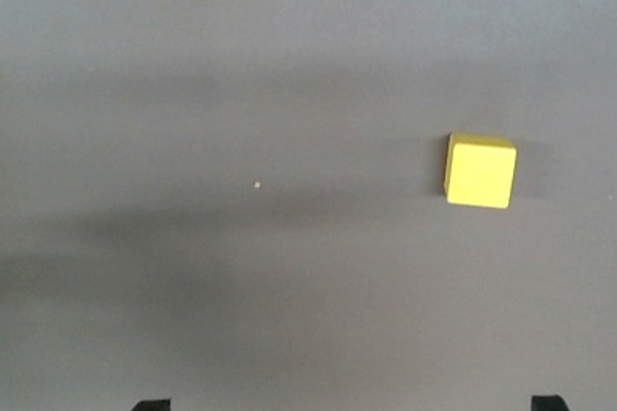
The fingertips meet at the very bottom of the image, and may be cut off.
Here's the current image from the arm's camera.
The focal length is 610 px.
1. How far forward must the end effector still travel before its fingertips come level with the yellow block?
Around 32.4cm to go.
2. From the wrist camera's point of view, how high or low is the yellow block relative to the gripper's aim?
4.2cm up in the tool frame.
